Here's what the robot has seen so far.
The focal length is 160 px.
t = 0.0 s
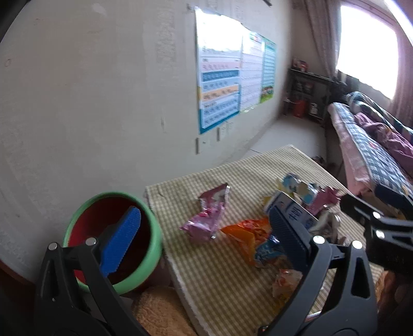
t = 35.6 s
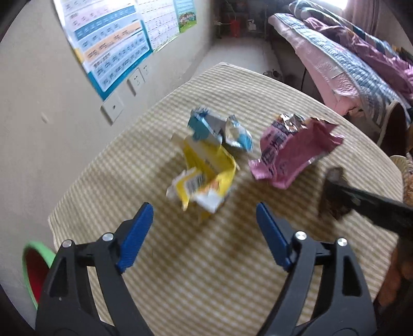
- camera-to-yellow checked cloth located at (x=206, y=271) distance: 14 centimetres.
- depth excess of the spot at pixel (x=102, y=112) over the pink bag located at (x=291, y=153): 30 centimetres.
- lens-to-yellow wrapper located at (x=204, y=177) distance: 16 centimetres.
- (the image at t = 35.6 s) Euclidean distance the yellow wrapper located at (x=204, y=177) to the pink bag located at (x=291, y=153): 10 centimetres.
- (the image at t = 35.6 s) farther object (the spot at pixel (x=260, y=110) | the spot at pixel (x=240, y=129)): The spot at pixel (x=260, y=110).
